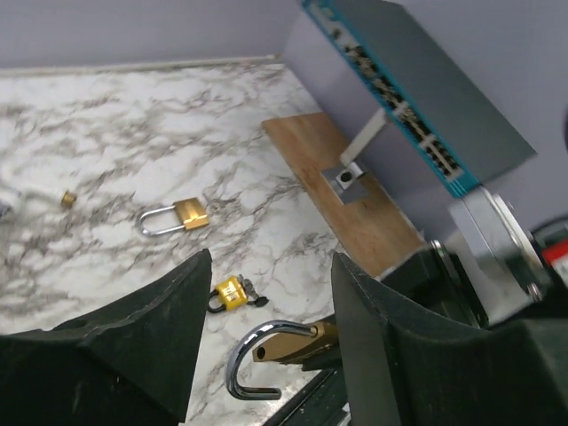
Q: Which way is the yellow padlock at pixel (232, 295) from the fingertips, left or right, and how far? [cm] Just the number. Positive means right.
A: -7.8
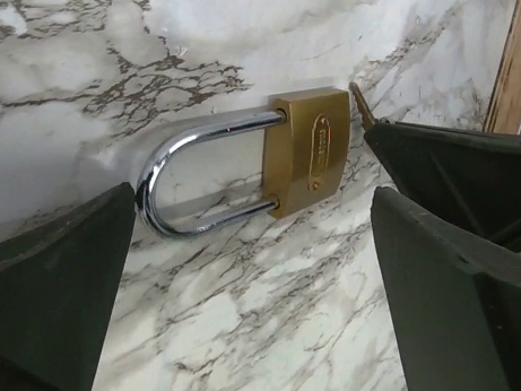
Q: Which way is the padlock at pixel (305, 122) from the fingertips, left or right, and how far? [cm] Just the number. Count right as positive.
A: 2.1
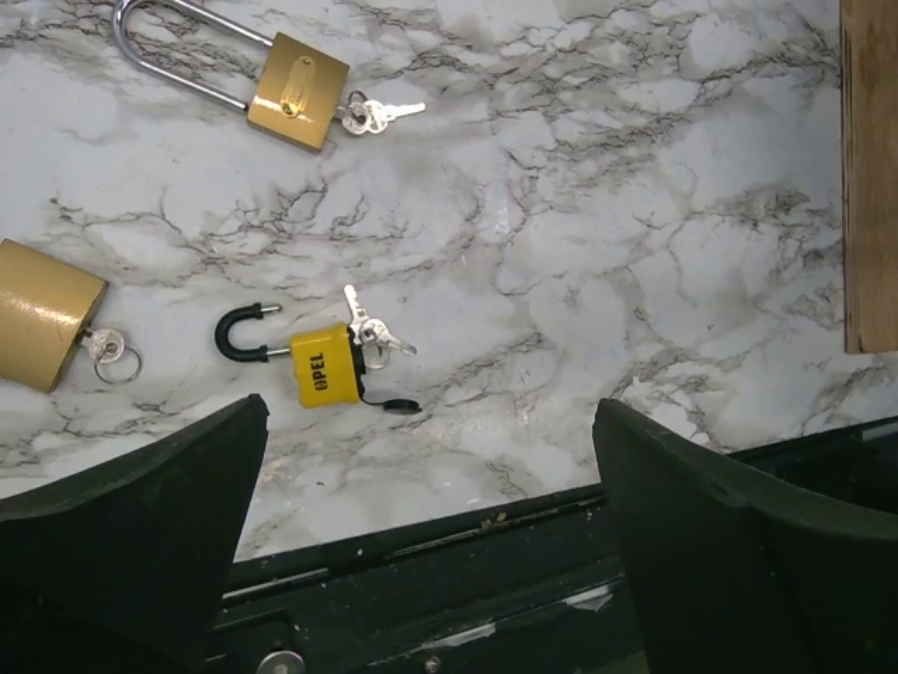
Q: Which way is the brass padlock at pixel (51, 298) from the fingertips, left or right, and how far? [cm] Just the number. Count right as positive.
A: -20.3
